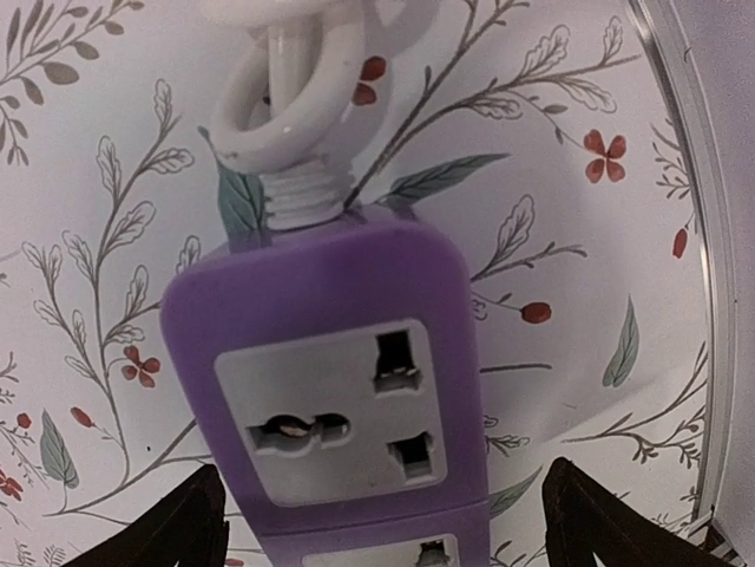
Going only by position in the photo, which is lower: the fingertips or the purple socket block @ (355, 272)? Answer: The fingertips
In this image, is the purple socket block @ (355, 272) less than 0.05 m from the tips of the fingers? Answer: No
